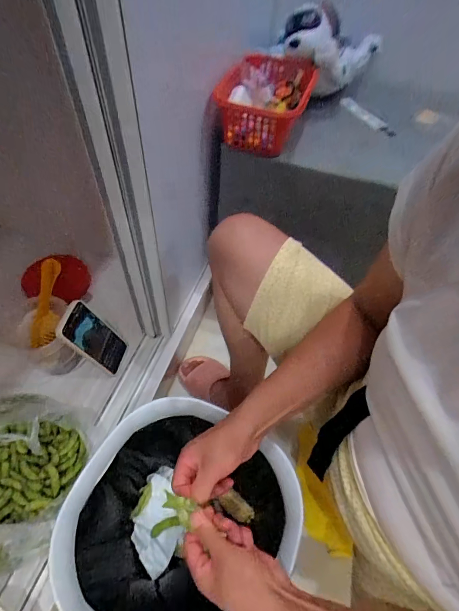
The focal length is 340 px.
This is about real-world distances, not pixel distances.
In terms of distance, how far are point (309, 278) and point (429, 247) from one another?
0.723ft

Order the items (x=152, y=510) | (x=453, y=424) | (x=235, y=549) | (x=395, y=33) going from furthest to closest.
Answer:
1. (x=395, y=33)
2. (x=152, y=510)
3. (x=235, y=549)
4. (x=453, y=424)

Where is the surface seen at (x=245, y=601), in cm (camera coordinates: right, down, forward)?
(1.5, 27.9, 31.9)

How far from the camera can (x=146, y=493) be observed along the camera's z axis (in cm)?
54.5

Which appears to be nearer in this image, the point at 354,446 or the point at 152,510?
the point at 354,446

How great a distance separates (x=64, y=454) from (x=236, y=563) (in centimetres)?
35.7

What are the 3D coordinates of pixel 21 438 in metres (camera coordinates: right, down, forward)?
(-0.333, 0.214, 0.542)

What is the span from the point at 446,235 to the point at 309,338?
0.729 feet

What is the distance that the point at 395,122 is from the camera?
640 mm

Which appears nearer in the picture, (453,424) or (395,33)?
(453,424)

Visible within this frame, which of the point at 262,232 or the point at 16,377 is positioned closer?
the point at 262,232

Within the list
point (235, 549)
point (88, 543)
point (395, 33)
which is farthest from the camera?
point (395, 33)

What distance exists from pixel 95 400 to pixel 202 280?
0.348 meters

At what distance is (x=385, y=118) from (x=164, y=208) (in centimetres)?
46.3

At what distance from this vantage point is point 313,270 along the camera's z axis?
1.571 feet

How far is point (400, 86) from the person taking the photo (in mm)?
630

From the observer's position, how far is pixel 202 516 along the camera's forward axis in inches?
14.44

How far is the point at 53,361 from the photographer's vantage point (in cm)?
65.8

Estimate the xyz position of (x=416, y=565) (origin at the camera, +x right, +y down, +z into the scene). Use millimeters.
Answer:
(169, 237, 307)

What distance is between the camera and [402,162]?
2.203 feet

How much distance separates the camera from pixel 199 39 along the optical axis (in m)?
0.470

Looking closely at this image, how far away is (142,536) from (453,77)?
3.195ft

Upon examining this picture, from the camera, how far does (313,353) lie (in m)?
0.418
